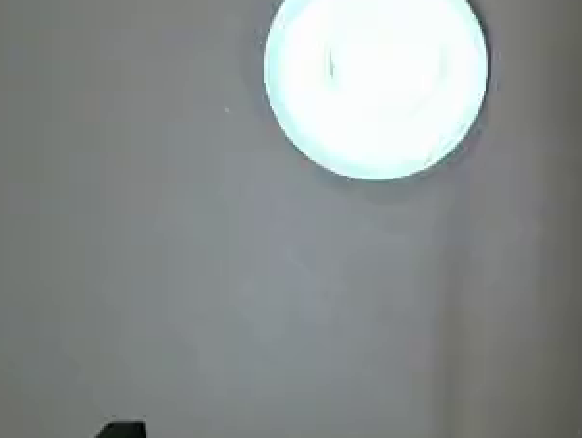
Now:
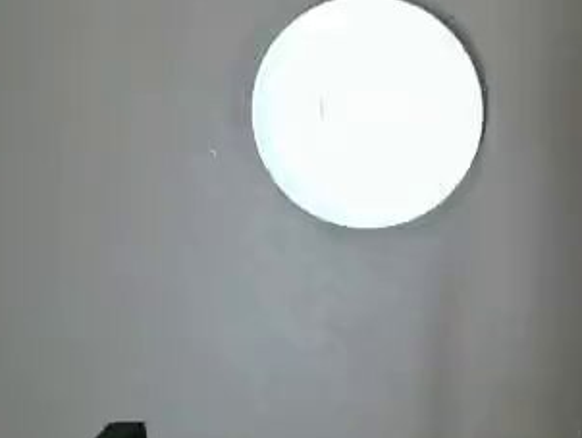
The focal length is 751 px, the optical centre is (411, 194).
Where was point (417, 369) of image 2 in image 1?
[425, 317]
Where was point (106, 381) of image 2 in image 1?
[128, 330]
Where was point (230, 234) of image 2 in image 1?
[245, 188]
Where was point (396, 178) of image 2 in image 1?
[404, 132]
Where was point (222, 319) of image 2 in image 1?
[238, 270]
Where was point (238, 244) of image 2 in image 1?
[253, 197]
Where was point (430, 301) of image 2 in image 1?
[438, 252]
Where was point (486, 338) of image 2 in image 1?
[492, 286]
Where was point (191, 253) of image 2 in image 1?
[208, 207]
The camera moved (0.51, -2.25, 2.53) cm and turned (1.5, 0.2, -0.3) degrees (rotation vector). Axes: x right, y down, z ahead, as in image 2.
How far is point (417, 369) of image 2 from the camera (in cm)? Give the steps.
Same point in image 1: (425, 317)
Lens distortion: small
Corrected for the turn = (425, 317) rotated by (-1.5, -0.2, 0.3) degrees = (422, 337)
Parallax in y = 337 - 369 = -32 px
Pixels from centre = 337 - 194 = 143 px
Depth = (focal length × move down - pixels from centre × move ahead) / parallax = (751 × (-2.25) - 143 × 2.53) / (-32) = (-1689.75 - 361.79) / (-32) = -2051.54 / (-32) = 64.1 cm
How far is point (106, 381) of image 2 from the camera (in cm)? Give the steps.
Same point in image 1: (128, 330)
Lens distortion: small
Corrected for the turn = (128, 330) rotated by (-1.5, -0.2, 0.3) degrees = (123, 349)
Parallax in y = 349 - 381 = -32 px
Pixels from centre = 349 - 194 = 155 px
Depth = (focal length × move down - pixels from centre × move ahead) / parallax = (751 × (-2.25) - 155 × 2.53) / (-32) = (-1689.75 - 392.15) / (-32) = -2081.9 / (-32) = 65.1 cm
